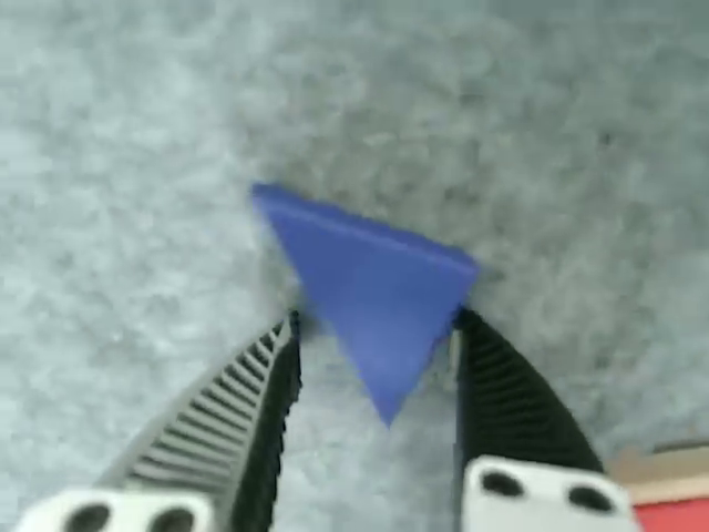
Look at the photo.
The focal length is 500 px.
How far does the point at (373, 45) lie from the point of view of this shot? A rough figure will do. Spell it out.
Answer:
Eight centimetres.
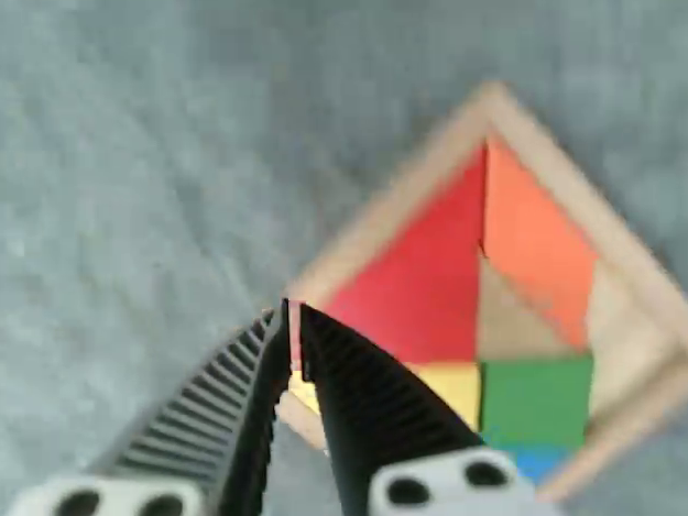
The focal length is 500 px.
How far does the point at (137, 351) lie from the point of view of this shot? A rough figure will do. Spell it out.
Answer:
Seventeen centimetres.
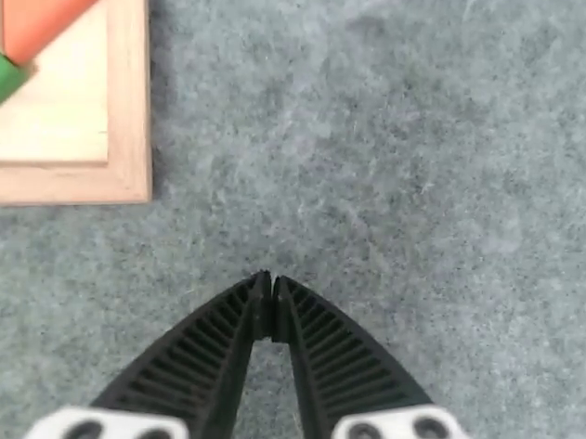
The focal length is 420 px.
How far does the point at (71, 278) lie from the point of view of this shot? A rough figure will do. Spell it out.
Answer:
Twelve centimetres.
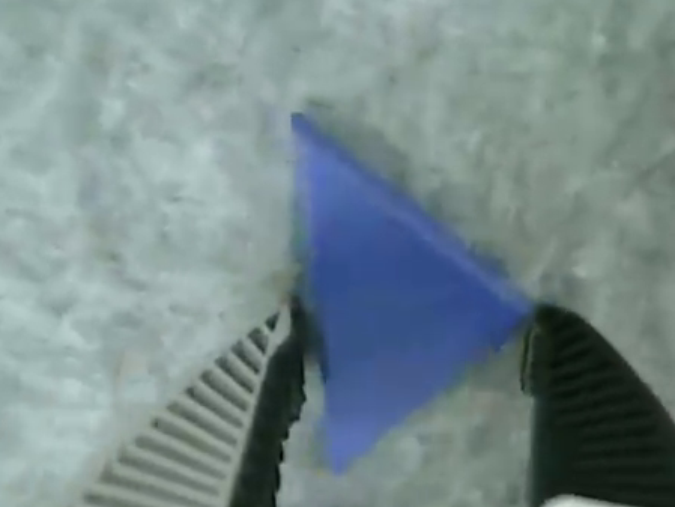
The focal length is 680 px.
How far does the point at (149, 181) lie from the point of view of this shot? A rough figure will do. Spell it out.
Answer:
Ten centimetres.
